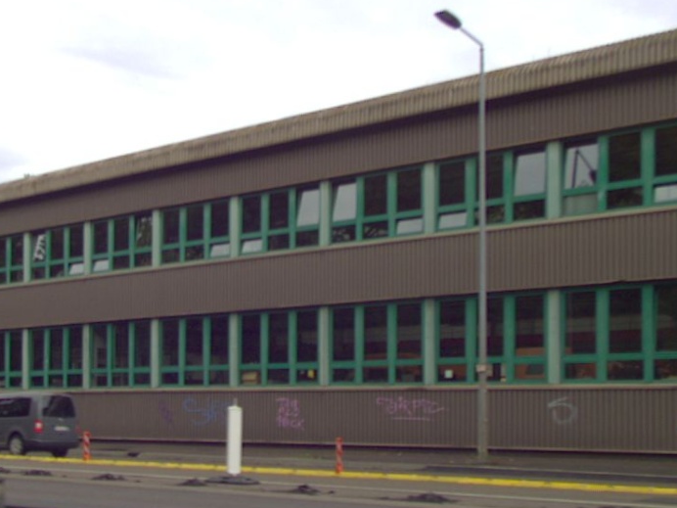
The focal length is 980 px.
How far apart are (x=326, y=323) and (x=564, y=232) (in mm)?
7667

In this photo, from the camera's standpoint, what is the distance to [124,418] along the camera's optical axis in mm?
34938

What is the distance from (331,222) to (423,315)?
4.40m

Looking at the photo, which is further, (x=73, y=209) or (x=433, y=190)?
(x=73, y=209)

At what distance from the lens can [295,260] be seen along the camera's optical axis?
3179 centimetres

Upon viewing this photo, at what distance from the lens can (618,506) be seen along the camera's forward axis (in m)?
13.3

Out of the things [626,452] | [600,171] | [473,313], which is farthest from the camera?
[600,171]

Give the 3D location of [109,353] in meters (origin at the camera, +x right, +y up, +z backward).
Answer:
(-8.66, -3.57, -36.00)

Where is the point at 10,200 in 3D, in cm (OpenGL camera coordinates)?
(-1350, 226, -3921)

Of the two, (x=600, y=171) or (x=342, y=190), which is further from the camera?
(x=342, y=190)

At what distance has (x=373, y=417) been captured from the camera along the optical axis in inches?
1168

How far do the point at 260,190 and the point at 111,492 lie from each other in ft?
63.6

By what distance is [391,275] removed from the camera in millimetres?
29949

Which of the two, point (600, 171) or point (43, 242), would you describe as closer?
point (600, 171)

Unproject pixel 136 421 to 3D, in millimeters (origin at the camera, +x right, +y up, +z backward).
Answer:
(-7321, -5864, -34627)

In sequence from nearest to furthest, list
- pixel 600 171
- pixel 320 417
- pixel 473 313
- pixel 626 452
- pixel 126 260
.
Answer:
pixel 626 452 < pixel 473 313 < pixel 320 417 < pixel 600 171 < pixel 126 260

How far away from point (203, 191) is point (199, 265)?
8.20 ft

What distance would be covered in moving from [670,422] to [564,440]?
2617 millimetres

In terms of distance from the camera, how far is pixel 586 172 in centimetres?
3290

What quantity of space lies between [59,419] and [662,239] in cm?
1592

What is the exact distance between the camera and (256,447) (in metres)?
31.8

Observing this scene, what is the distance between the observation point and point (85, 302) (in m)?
36.8

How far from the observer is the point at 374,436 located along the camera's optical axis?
97.1ft
